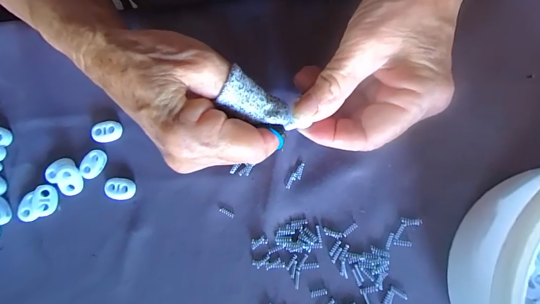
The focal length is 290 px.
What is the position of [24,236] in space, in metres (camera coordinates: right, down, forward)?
(-0.186, 0.064, 0.221)

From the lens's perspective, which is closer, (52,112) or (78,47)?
(78,47)

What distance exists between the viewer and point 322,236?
0.663 ft

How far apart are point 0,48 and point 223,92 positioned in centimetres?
22.0

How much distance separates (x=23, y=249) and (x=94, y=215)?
0.06m

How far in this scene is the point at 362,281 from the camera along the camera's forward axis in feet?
0.65

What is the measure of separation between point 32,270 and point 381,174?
268 mm

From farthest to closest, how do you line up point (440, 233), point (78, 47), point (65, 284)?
1. point (65, 284)
2. point (440, 233)
3. point (78, 47)

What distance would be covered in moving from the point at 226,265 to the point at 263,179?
0.07 meters

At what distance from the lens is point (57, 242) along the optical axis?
0.726ft

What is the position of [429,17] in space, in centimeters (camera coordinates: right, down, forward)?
(8.0, -6.8, 14.7)

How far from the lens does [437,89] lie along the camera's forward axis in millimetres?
147

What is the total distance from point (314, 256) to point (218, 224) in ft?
0.23

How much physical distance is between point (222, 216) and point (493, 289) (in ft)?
0.51

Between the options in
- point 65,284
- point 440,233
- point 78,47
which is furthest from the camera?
point 65,284

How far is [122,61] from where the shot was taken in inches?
5.74

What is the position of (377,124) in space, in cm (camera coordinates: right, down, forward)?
(5.9, -1.5, 16.1)

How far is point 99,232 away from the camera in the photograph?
0.22 meters

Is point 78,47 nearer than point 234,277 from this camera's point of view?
Yes

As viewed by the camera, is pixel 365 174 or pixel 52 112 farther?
pixel 52 112

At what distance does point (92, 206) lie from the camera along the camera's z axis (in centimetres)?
22.0

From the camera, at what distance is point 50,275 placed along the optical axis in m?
0.22

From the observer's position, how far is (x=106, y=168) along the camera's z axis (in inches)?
8.74
